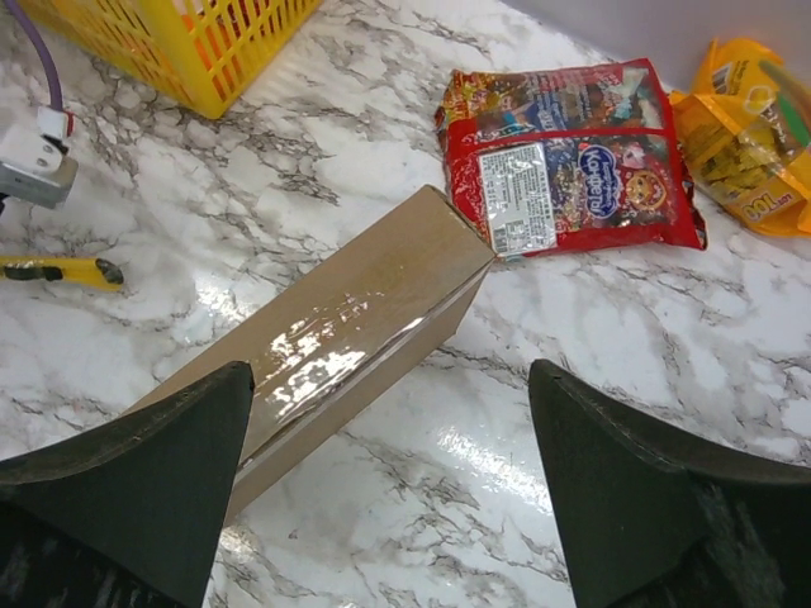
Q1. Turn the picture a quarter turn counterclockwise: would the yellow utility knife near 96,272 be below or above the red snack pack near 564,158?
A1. below

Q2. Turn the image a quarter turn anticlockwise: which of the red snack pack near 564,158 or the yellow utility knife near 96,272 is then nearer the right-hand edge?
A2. the yellow utility knife

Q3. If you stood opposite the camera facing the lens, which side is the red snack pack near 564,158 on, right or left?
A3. left

